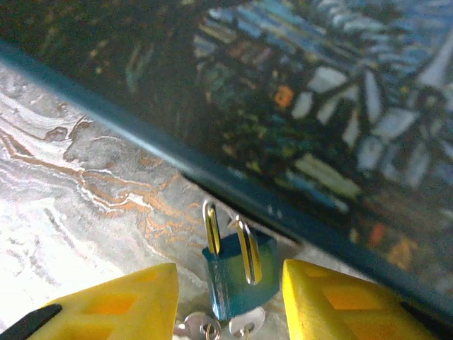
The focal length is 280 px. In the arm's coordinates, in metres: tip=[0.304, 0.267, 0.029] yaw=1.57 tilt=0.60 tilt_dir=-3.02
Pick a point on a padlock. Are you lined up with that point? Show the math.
Padlock: pixel (243, 258)
Going straight down, the gripper lands at: (230, 275)
Offset right in the picture ≈ 0.004 m
Offset up in the picture ≈ 0.005 m
Picture right, in the arm's axes = (cos(yaw), sin(yaw)) = (cos(1.57), sin(1.57)) = (0.001, 1.000)
Picture up, in the arm's axes = (-sin(yaw), cos(yaw)) = (-1.000, 0.001)
Move = offset right × picture right + offset up × picture up = 0.004 × (0.001, 1.000) + 0.005 × (-1.000, 0.001) = (-0.005, 0.004) m
New position = tip + move = (0.304, 0.267) + (-0.005, 0.004) = (0.299, 0.271) m
Distance to move = √((-0.005)² + 0.004²) = 0.006 m
Lined up (within 0.02 m)? 0.006 < 0.02, so yes
